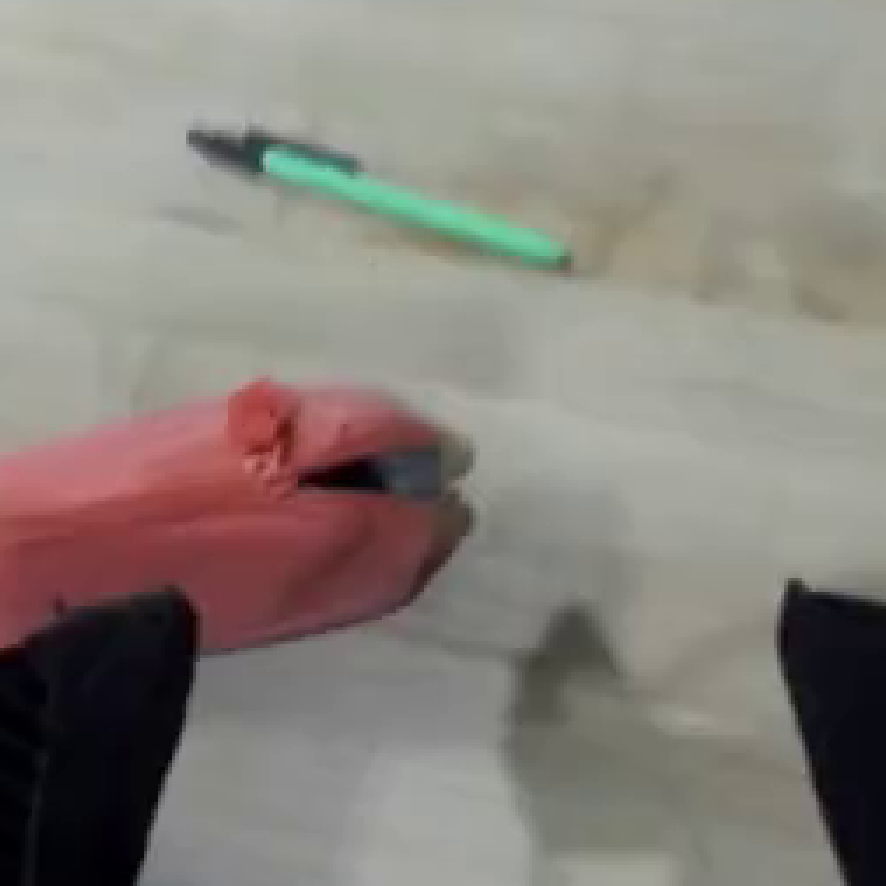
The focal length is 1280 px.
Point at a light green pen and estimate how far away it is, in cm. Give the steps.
Position in the image: (306, 166)
Endpoints: (194, 130), (564, 250)
Size in the image = √((564 - 194)² + (250 - 130)²) = 389 px
True size ≈ 14.5 cm
Distance = focal length × true size / size in the image = 1280 × 14.5 / 389 = 47.7 cm
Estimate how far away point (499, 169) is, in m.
0.452
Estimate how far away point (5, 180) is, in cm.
48.6
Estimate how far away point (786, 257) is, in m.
0.431
